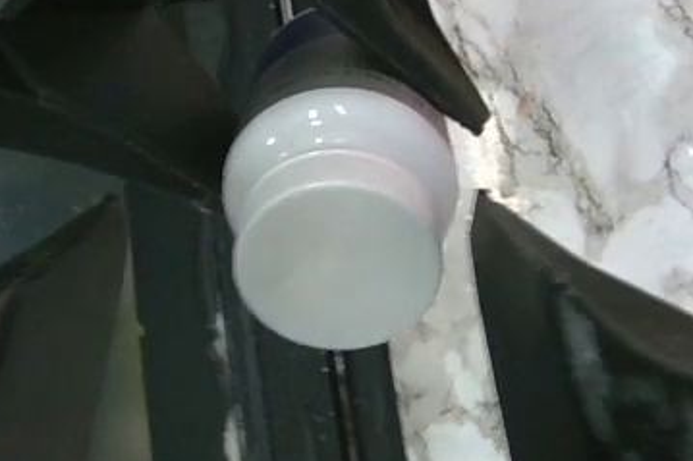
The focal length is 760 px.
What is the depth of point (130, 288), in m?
0.462
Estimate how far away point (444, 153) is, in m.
0.156
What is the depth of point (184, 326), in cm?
43.9
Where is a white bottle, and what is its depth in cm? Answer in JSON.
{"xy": [338, 191], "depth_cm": 13.2}
